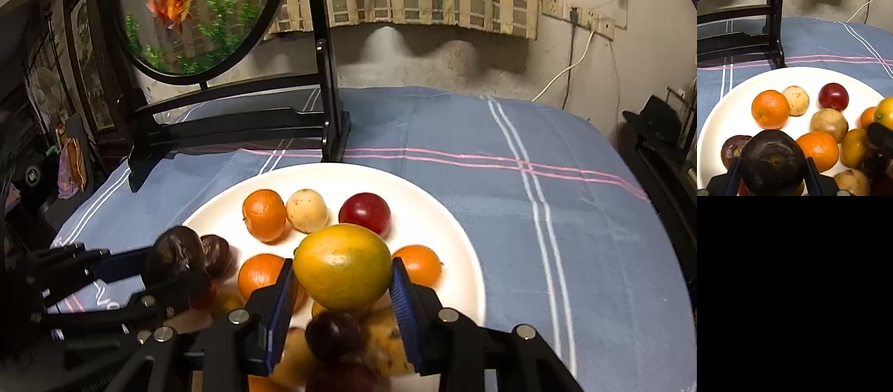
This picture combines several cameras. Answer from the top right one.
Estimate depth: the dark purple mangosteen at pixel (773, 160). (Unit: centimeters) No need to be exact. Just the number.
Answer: 10
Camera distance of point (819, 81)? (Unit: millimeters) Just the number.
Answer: 255
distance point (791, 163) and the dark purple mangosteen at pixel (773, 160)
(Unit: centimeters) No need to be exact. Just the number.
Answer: 1
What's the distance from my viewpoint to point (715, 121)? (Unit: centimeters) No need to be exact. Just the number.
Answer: 18
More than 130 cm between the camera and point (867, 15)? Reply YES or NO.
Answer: NO.
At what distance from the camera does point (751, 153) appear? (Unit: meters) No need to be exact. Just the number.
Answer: 0.10
